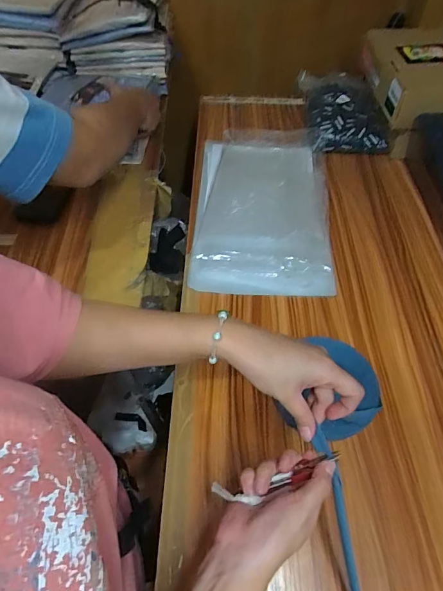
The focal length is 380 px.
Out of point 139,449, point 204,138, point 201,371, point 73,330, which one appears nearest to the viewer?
point 73,330

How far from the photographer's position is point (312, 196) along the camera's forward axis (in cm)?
69.9

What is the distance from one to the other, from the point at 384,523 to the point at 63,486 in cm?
38.4

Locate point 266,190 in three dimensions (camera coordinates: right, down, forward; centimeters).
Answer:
(8.3, -19.3, 70.6)

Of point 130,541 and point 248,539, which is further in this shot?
point 130,541

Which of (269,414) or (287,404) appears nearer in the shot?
(287,404)

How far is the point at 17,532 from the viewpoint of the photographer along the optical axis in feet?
0.597

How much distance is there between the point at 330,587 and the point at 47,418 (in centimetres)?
35.6

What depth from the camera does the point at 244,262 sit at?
2.027ft

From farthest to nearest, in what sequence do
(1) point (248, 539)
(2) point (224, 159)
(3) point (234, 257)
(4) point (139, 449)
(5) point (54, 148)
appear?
(4) point (139, 449), (2) point (224, 159), (3) point (234, 257), (5) point (54, 148), (1) point (248, 539)

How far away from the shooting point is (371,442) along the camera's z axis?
0.487m

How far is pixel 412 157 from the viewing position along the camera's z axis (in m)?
0.769

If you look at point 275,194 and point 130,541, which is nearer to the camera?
point 130,541

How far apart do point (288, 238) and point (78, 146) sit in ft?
1.130

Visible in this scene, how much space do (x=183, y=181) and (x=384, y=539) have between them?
0.973 m

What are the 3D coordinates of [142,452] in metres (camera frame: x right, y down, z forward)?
(-0.268, 0.530, 1.294)

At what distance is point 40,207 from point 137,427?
2.823 feet

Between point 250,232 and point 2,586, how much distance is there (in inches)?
21.62

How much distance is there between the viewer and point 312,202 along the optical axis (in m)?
0.691

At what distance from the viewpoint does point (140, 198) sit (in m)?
0.739

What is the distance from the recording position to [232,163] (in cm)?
77.6

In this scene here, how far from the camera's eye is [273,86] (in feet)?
4.884

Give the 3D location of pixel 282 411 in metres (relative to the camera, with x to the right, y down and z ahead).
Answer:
(0.077, 0.147, 0.488)
